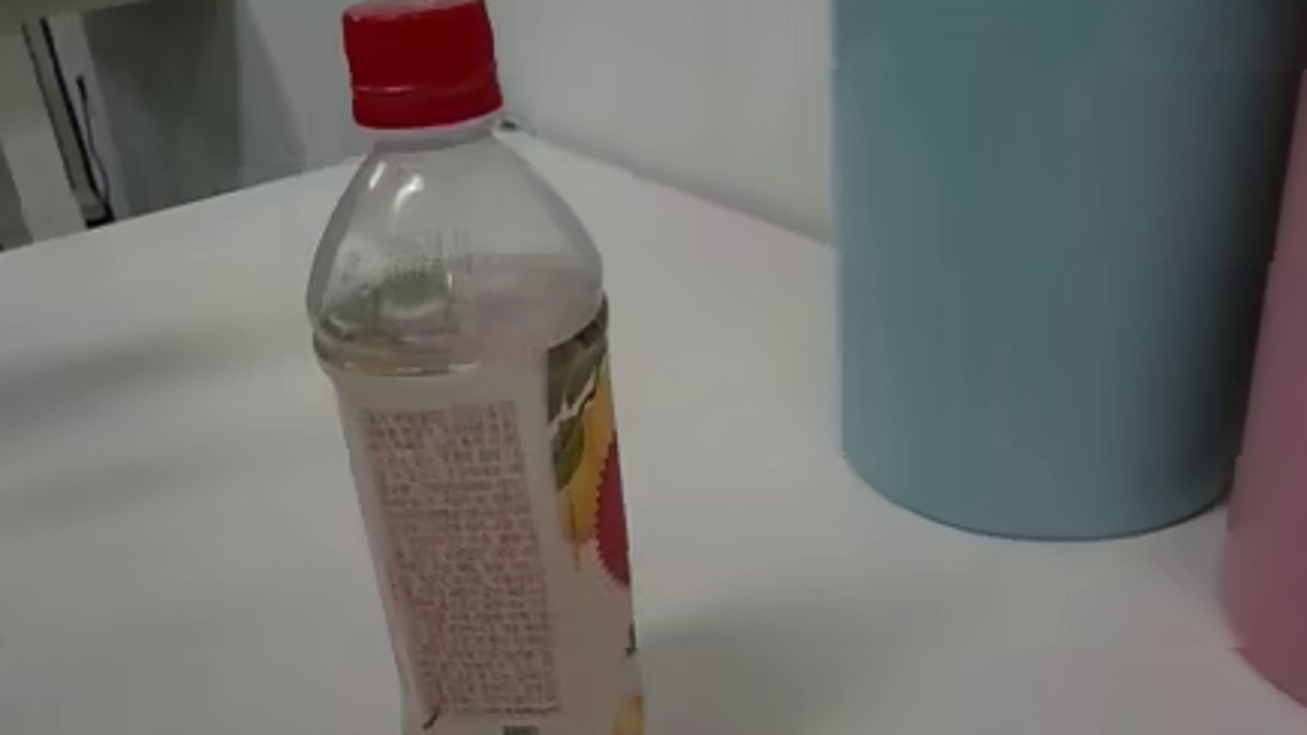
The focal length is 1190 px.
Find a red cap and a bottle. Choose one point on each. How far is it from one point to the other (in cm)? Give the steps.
Red cap: pixel (417, 55), depth ≈ 23.1 cm
Bottle: pixel (465, 344), depth ≈ 24.4 cm
Gap in the image plane ≈ 5.6 cm
Depth gap = 24.4 − 23.1 = 1.3 cm
Straight-line distance = √(gap in the image plane² + depth gap²) = √(5.6² + 1.3²) = 5.7 cm
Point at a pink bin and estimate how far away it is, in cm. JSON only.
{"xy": [1263, 585], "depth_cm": 33.6}
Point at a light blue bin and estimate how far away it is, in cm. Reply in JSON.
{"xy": [1064, 109], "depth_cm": 33.2}
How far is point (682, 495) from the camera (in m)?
0.460
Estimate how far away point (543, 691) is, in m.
0.289
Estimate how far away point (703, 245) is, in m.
0.697
